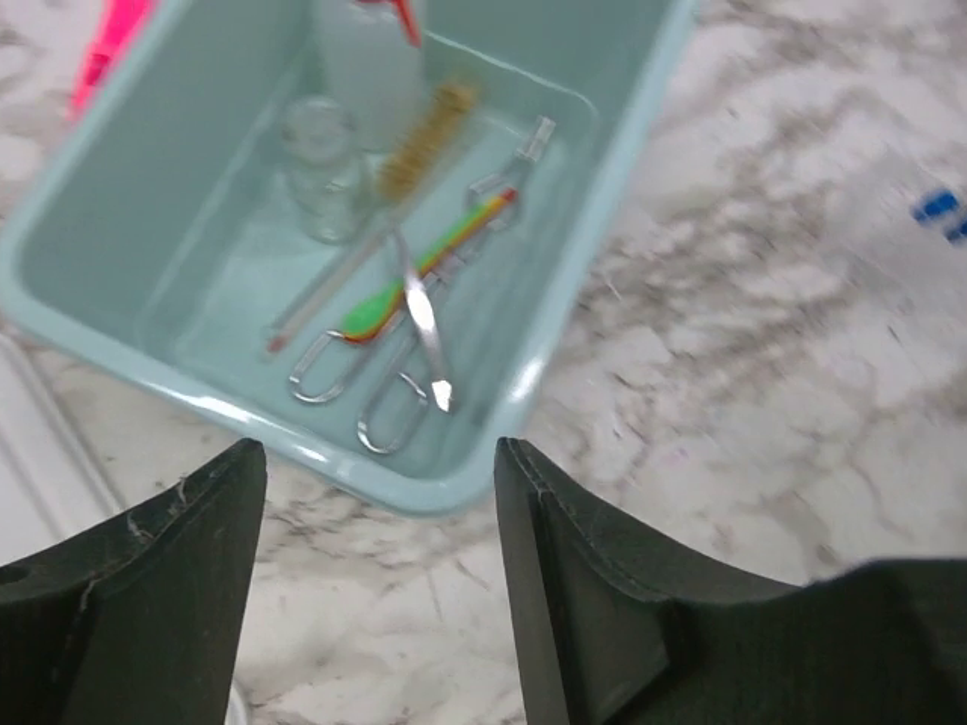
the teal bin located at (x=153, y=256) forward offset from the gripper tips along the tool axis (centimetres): 18.0
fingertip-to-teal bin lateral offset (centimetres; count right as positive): -12.6
